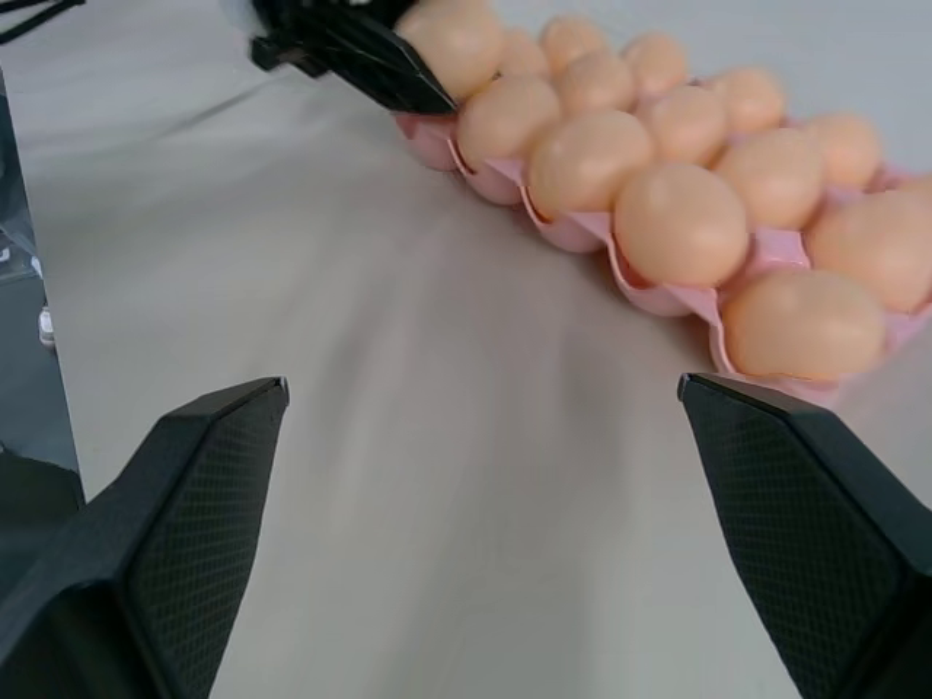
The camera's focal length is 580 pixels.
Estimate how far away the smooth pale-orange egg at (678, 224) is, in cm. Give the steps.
True size ≈ 4.1 cm
Endpoints: (613, 224), (747, 224)
Size in the image = 747 - 613 = 134 px
Depth = focal length · true size / size in the image = 580 · 4.1 / 134 = 17.7 cm
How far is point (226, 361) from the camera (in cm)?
21.2
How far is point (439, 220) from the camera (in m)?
0.259
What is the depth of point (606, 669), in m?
0.139
